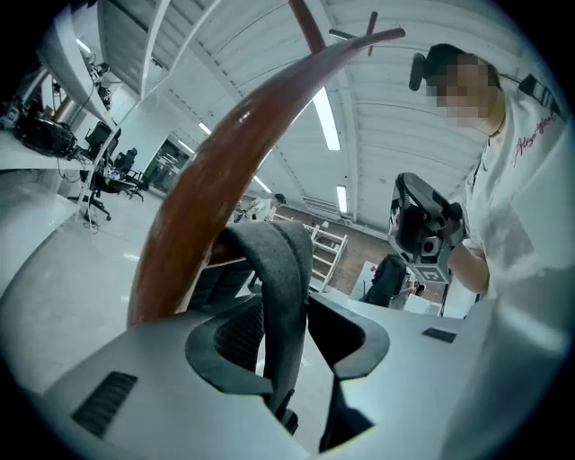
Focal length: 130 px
By how much does the camera's distance to the point at [306, 216] exceed its distance to the point at [355, 201]? (in meters)
1.76m
Estimate the camera's range to the point at [337, 231]. (in meters)
4.74m
Which one is more in the foreground, the point at [334, 276] or the point at [205, 128]?
The point at [205, 128]
Who is nearer to the camera, the point at [389, 187] or the point at [372, 248]?
The point at [389, 187]
how far apart the point at [334, 276] and the point at [205, 128]
(in meters)
5.78m
Length of the straight line joining the point at [355, 201] and the point at [389, 187]? (in meters)
0.99m
What's the distance between the point at [306, 216] and the point at [337, 231]? (in meters)
1.27m
